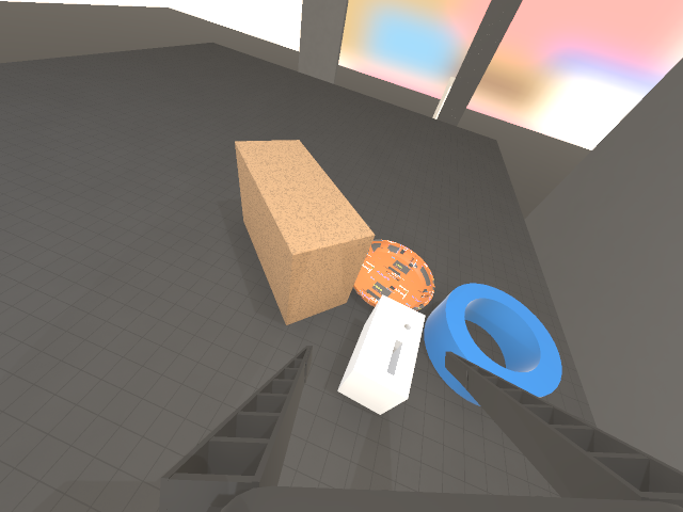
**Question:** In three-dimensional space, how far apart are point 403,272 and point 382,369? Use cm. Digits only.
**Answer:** 16.8

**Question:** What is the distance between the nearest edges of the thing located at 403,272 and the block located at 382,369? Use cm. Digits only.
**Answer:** 1.6

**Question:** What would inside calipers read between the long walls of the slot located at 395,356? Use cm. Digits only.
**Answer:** 0.6

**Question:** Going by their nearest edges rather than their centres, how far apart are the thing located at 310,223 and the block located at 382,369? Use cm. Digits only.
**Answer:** 3.2

